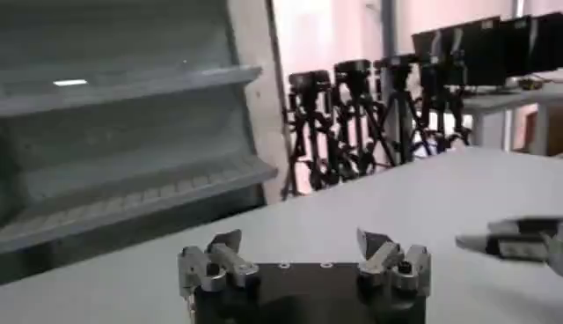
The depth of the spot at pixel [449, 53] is 141 centimetres.
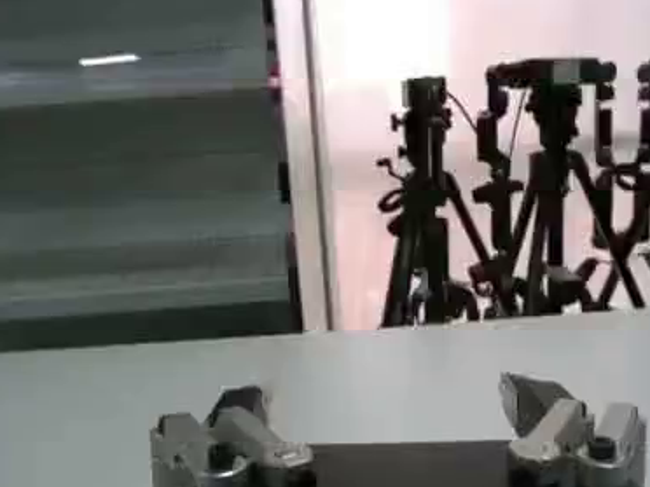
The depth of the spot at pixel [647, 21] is 145 centimetres.
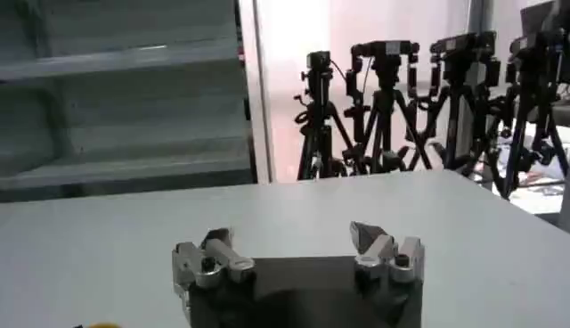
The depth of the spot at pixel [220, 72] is 128 centimetres.
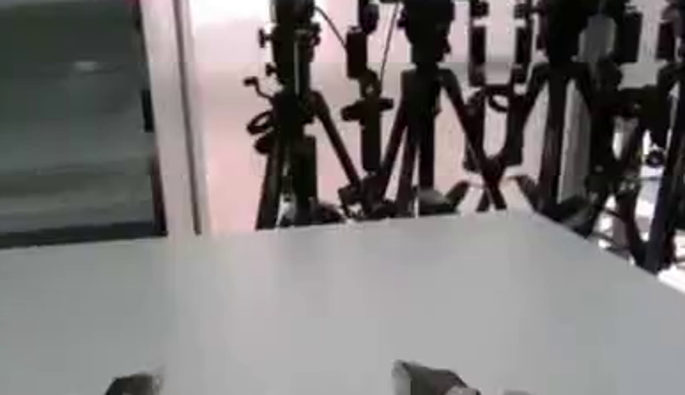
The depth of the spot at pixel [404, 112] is 119 centimetres.
